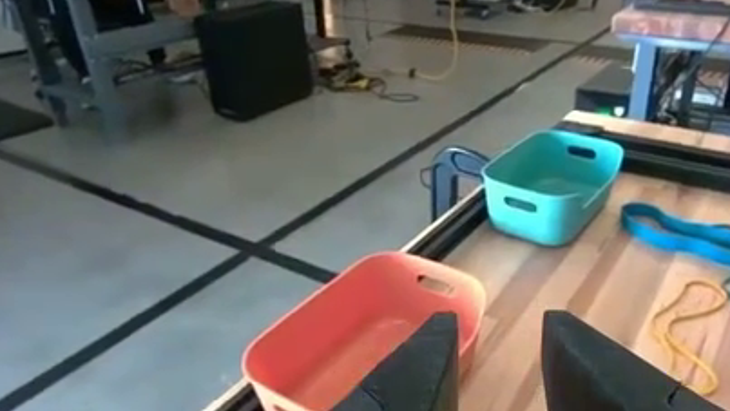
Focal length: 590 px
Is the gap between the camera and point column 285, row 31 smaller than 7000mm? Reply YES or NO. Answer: YES.
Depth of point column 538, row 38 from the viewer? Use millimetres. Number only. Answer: 4843
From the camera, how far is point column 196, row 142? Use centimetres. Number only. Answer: 329.0
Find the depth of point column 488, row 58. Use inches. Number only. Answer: 173.7
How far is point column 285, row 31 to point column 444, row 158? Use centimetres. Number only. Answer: 310.8
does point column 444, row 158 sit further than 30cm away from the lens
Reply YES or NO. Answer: YES.
